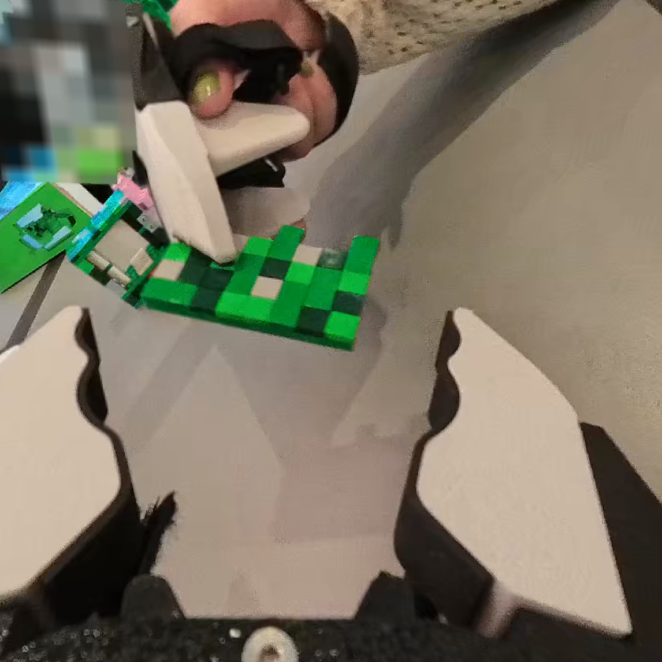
distance from camera to the grey table at x=551, y=260 (centimetres) = 19.3
the green box at x=11, y=242 camera range (centimetres) = 54.8
the flat green checkered lego panel at x=263, y=285 distance from lens (centimetres) = 13.9
measured distance the grey table at x=551, y=260 to the flat green checkered lego panel at x=263, y=285 (centimetres) = 11.7
measured depth of pixel x=328, y=198 (centimetres) = 29.8
closest to lens, pixel x=624, y=652 or pixel x=17, y=282 = pixel x=624, y=652
pixel x=367, y=564 distance from lens (centimetres) = 16.2
